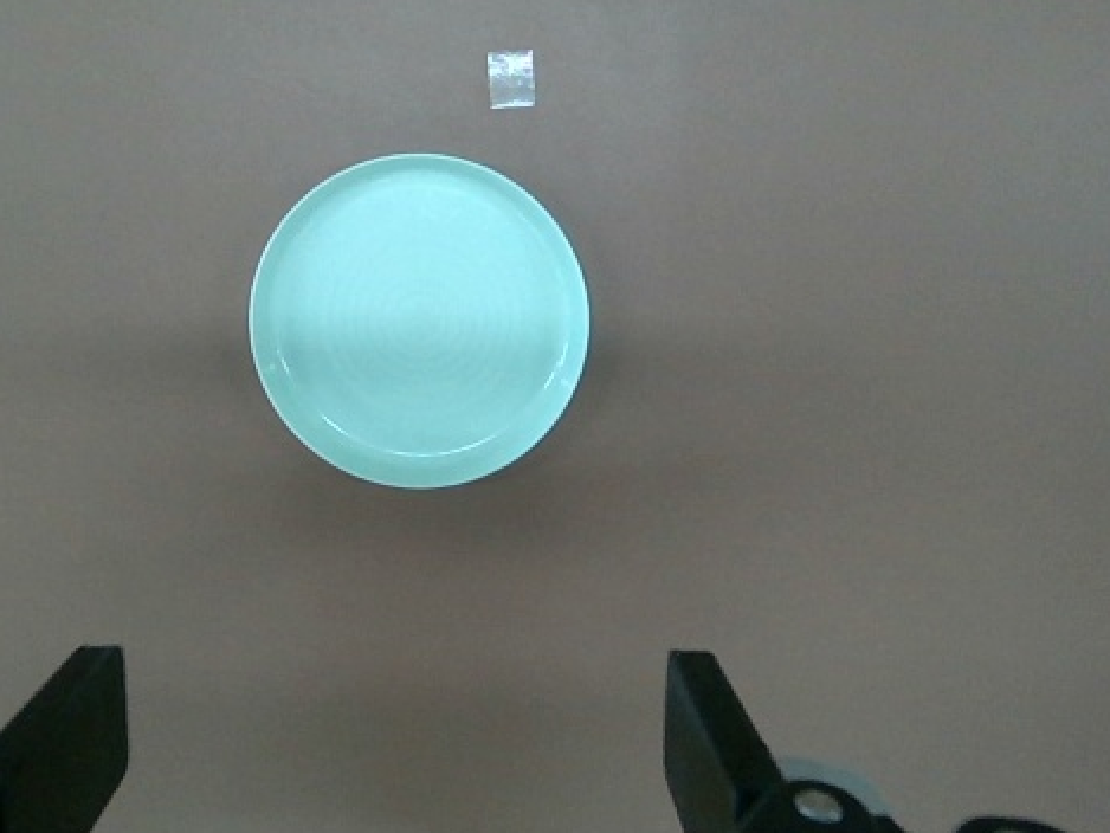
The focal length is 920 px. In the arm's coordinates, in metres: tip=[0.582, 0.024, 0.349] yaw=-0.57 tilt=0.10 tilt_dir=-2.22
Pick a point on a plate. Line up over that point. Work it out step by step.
Plate: pixel (420, 315)
Going straight down, the gripper lands at: (444, 320)
Offset right in the picture: about -0.013 m
Offset up in the picture: about 0.002 m
Picture right, in the arm's axes = (cos(yaw), sin(yaw)) = (cos(-0.57), sin(-0.57)) = (0.842, -0.540)
Picture up, in the arm's axes = (-sin(yaw), cos(yaw)) = (0.540, 0.842)
Move = offset right * picture right + offset up * picture up = -0.013 * (0.842, -0.540) + 0.002 * (0.540, 0.842) = (-0.010, 0.009) m
New position = tip + move = (0.582, 0.024) + (-0.010, 0.009) = (0.572, 0.033) m
Length of the move = sqrt((-0.010)^2 + 0.009^2) = 0.013 m
Already lined up (within 0.02 m)? 0.013 < 0.02, so yes
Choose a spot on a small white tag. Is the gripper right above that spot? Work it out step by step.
Small white tag: pixel (510, 67)
Going straight down, the gripper lands at: (444, 320)
Offset right in the picture: about 0.038 m
Offset up in the picture: about 0.136 m
Picture right, in the arm's axes = (cos(yaw), sin(yaw)) = (cos(-0.57), sin(-0.57)) = (0.842, -0.540)
Picture up, in the arm's axes = (-sin(yaw), cos(yaw)) = (0.540, 0.842)
Move = offset right * picture right + offset up * picture up = 0.038 * (0.842, -0.540) + 0.136 * (0.540, 0.842) = (0.105, 0.094) m
New position = tip + move = (0.582, 0.024) + (0.105, 0.094) = (0.687, 0.118) m
Length of the move = sqrt(0.105^2 + 0.094^2) = 0.141 m
Lined up (within 0.02 m)? 0.141 >= 0.02, so no
